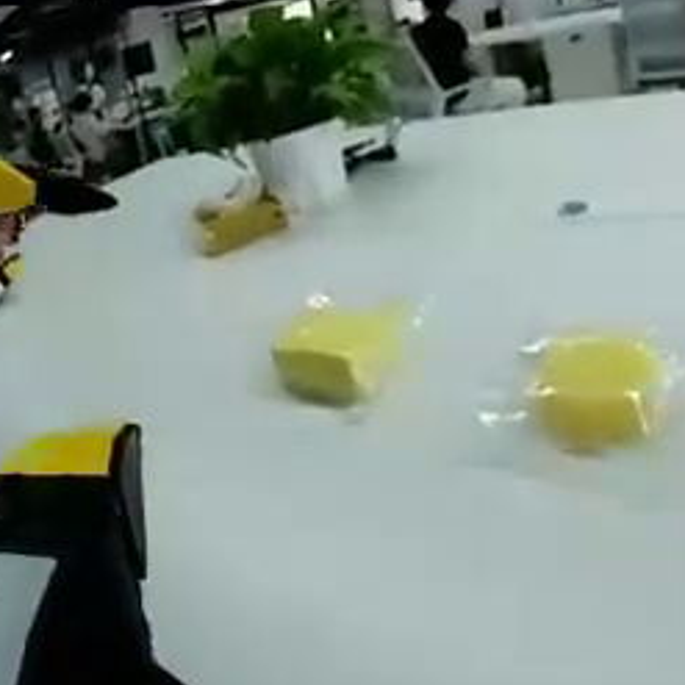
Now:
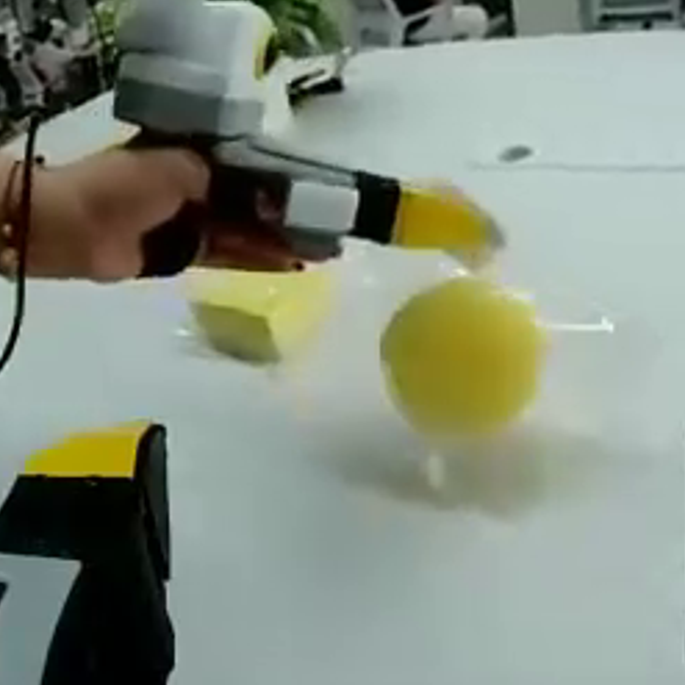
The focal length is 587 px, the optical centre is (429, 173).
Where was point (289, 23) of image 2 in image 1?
[347, 92]
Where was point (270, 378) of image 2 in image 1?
[345, 419]
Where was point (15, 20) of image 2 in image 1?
[54, 91]
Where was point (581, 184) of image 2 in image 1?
[632, 233]
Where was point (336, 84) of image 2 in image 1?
[390, 152]
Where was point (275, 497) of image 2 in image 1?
[355, 522]
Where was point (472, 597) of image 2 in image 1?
[555, 601]
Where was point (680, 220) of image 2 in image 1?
out of view
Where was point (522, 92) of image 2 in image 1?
[570, 154]
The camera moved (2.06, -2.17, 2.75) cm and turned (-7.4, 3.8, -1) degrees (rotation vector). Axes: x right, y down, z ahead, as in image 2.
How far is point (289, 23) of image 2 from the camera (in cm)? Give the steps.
In image 1: (347, 92)
Lens distortion: too large to triangulate
Depth by eye ~ 83.5 cm
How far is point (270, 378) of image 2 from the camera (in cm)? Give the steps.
In image 1: (345, 419)
Lens distortion: too large to triangulate
Depth by eye ~ 38.5 cm
